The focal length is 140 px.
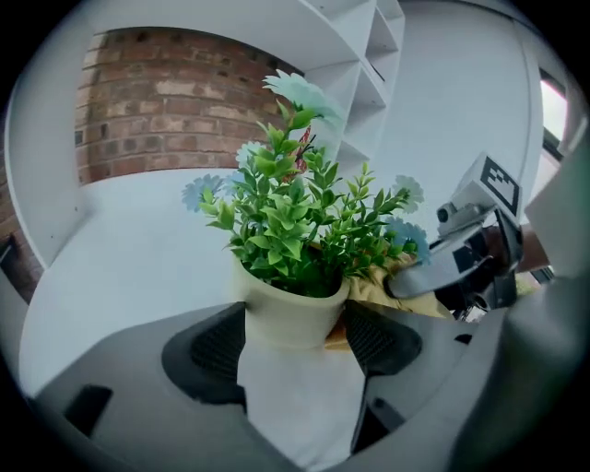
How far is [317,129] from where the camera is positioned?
38.1cm

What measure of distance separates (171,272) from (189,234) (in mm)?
93

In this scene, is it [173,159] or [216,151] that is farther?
[216,151]

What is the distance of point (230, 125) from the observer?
0.39 m

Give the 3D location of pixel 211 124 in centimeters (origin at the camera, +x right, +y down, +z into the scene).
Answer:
(-28.0, -36.9, 35.0)

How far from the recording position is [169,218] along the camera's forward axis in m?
0.25

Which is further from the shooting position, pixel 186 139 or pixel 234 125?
pixel 234 125

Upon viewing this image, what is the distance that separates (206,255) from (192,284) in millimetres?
57

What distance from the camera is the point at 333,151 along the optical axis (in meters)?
0.36

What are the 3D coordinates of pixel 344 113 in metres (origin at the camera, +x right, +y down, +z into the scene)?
(0.137, -0.341, 0.305)

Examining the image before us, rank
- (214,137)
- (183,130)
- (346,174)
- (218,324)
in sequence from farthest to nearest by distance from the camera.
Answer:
(346,174), (214,137), (183,130), (218,324)

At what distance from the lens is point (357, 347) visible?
0.07 metres

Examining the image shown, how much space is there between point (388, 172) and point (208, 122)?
70.8cm

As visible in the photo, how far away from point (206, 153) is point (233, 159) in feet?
0.34

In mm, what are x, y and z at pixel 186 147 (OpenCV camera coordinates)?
(-355, -285, 341)

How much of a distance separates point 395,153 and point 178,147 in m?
0.80

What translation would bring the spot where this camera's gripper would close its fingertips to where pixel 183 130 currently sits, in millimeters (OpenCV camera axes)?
(-359, -384, 194)

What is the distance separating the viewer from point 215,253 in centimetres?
21.3

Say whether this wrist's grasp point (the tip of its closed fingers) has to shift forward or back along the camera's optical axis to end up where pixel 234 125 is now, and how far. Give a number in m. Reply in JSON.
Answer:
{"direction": "forward", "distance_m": 0.289}

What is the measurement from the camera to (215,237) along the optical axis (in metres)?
0.24

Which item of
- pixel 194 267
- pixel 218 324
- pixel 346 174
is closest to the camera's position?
pixel 218 324

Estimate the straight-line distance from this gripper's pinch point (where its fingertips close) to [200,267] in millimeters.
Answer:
165

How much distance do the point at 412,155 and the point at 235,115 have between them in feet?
2.24

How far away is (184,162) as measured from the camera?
36.2 cm

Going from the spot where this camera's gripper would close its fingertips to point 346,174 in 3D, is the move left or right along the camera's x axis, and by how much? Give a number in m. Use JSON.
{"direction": "right", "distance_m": 0.231}

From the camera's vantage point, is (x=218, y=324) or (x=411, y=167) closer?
(x=218, y=324)

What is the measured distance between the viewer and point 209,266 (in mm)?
187
